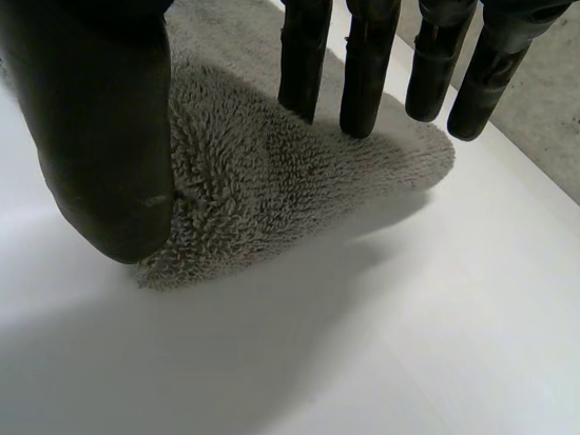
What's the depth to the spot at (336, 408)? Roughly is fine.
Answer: approximately 14 cm
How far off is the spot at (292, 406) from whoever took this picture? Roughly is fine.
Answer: approximately 13 cm
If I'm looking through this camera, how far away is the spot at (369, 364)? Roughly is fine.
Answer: approximately 15 cm
